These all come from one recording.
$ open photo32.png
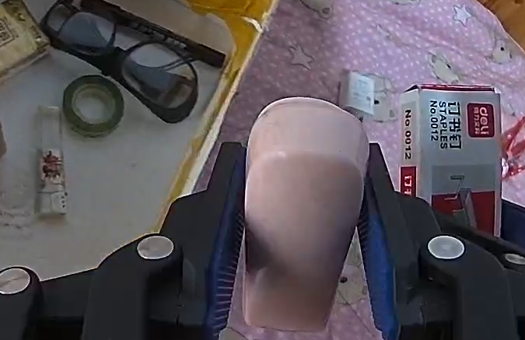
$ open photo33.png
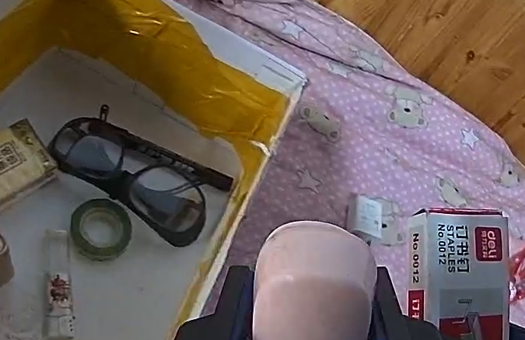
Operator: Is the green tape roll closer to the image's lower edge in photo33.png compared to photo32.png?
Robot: yes
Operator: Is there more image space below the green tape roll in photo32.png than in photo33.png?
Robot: yes
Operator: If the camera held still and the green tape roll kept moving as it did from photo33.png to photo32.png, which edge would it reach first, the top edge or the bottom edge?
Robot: the top edge
